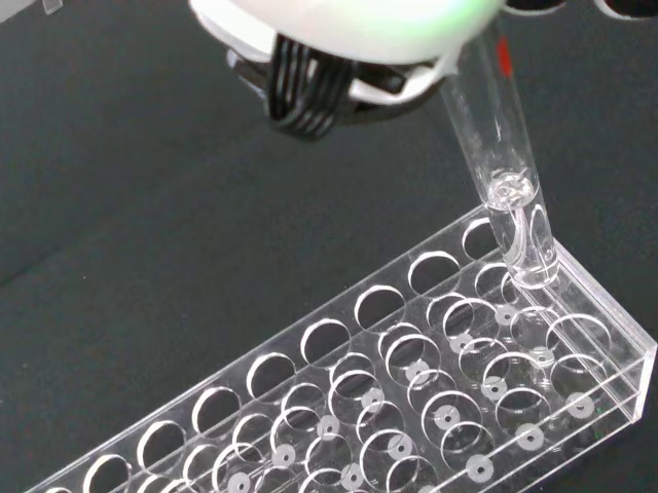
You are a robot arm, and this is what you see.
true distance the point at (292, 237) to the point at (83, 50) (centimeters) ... 30.2
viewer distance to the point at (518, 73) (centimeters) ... 36.8
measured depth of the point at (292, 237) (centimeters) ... 35.8
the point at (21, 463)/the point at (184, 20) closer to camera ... point at (21, 463)
